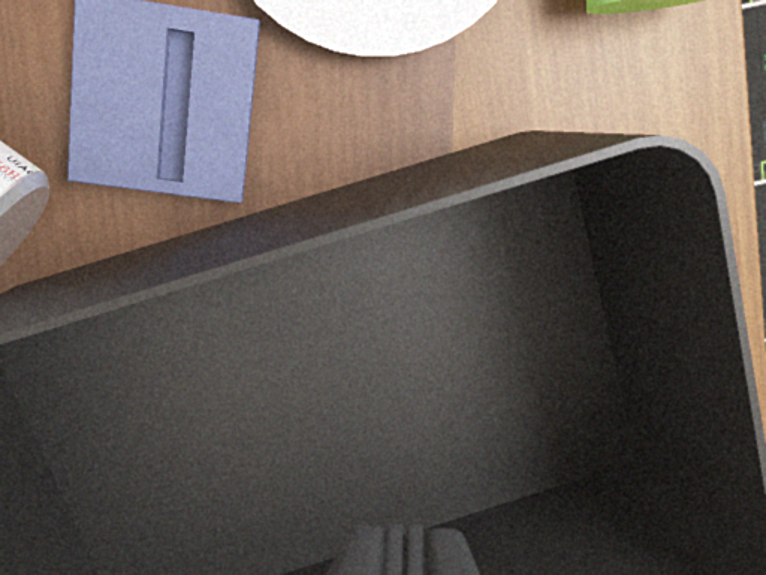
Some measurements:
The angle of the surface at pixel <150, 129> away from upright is 90 deg.
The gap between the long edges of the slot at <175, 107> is 1 cm.
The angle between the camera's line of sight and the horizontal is 75 deg.
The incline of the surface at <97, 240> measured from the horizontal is 0 deg.
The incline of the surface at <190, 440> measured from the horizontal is 0 deg.
